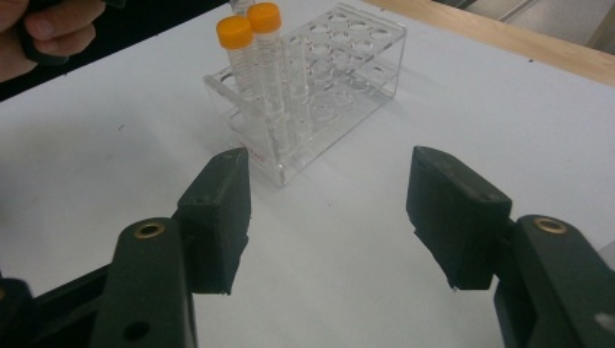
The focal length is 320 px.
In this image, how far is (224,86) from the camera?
23.5 cm

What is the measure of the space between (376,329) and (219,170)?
0.504 ft

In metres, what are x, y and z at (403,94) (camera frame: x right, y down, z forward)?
(0.099, -0.081, 0.320)

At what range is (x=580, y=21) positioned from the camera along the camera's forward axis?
166.0cm

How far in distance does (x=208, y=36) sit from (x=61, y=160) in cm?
23.7

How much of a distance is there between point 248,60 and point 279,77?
0.085ft

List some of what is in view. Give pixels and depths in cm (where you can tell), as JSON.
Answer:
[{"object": "orange-capped tubes", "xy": [234, 32], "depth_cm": 18.5}, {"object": "clear rack", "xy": [341, 80]}]

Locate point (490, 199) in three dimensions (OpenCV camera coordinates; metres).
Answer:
(0.044, 0.006, 0.074)

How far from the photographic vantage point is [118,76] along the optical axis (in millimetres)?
381

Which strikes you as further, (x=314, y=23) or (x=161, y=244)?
(x=314, y=23)

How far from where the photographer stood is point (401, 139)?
28.3cm

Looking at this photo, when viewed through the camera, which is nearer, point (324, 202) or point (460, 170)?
point (460, 170)

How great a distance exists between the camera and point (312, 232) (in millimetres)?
233

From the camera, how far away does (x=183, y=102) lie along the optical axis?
340 mm

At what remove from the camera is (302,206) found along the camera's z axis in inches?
9.77

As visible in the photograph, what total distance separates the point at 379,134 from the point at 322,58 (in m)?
0.086

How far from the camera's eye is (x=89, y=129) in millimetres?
324

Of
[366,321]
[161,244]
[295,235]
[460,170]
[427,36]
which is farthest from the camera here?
[427,36]
